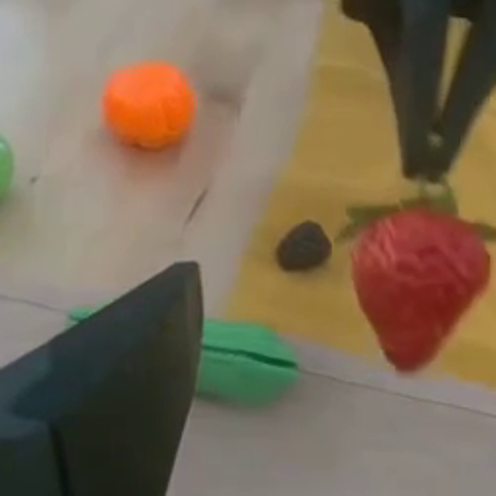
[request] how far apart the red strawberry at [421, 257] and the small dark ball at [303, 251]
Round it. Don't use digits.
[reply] Eighteen centimetres.
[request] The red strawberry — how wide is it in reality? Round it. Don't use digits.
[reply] Three centimetres.
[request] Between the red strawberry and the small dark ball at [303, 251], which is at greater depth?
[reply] The small dark ball.
